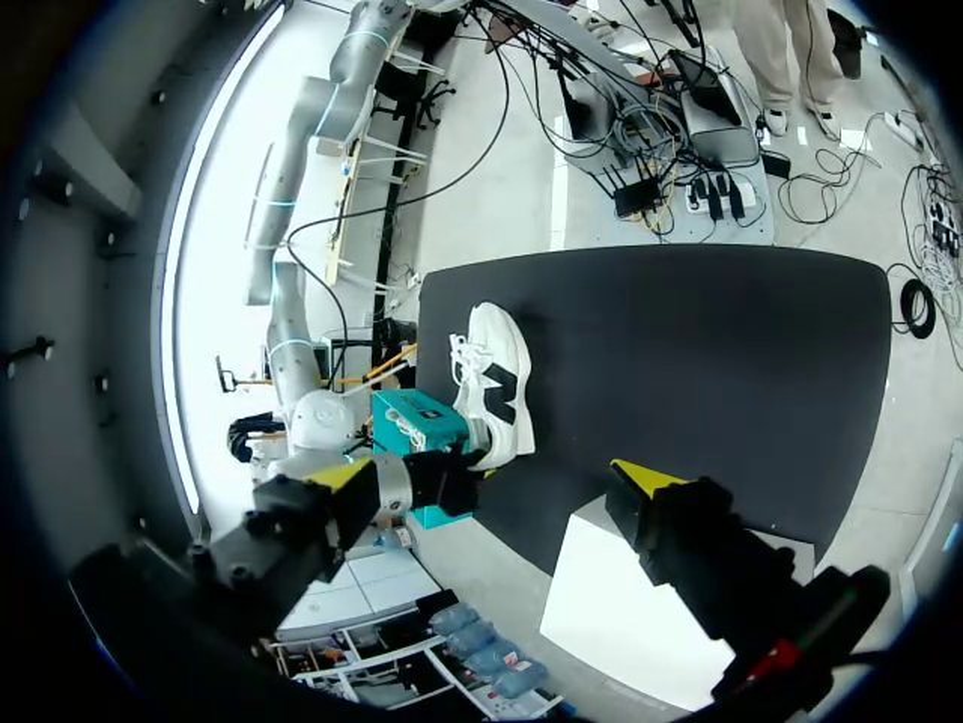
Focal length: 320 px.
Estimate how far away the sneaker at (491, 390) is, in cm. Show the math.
Real span: about 28.9 cm
Endpoints: (487, 303), (496, 465)
Apparent span = sqrt((496 - 487)^2 + (465 - 303)^2) = 162 px
Depth = focal length * real span / apparent span = 320 * 28.9 / 162 = 57.1 cm
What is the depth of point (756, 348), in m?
0.31
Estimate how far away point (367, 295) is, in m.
3.41
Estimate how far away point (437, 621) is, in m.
1.96
